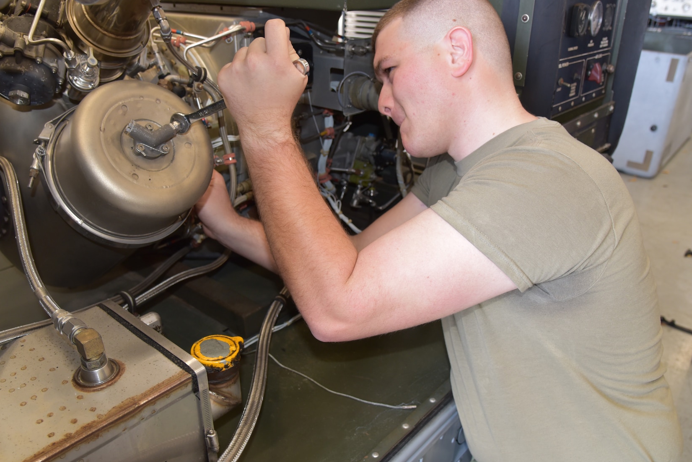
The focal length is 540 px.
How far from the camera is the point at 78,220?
84 centimetres

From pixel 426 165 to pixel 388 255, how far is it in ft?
2.20

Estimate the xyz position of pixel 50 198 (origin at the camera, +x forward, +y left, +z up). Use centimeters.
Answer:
(86, 48, 5)

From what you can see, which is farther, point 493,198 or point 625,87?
point 625,87

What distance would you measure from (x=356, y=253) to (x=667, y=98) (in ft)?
11.4

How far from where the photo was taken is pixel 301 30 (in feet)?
4.16

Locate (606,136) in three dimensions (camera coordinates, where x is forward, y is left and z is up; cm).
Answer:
(177, -85, 31)

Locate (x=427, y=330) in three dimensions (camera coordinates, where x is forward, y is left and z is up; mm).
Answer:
(1322, -199, -244)

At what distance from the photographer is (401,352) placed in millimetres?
1238

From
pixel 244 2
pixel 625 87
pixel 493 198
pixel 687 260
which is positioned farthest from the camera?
pixel 687 260

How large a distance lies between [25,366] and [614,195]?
0.88 metres

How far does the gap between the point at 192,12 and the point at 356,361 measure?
90 centimetres

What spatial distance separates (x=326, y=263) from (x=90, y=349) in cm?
33

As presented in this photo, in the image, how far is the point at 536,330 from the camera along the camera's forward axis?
89 cm

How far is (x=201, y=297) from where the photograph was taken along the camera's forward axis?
4.22 ft

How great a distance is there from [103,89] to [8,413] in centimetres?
48

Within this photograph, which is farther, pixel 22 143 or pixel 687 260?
pixel 687 260

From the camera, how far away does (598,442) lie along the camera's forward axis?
3.03ft

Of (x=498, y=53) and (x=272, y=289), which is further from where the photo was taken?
(x=272, y=289)

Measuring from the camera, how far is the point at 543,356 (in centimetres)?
91

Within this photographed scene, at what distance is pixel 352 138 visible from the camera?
1.58m

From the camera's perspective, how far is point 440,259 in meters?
0.71

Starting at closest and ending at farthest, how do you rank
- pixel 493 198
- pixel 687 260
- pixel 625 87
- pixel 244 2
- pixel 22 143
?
pixel 493 198 < pixel 22 143 < pixel 244 2 < pixel 625 87 < pixel 687 260
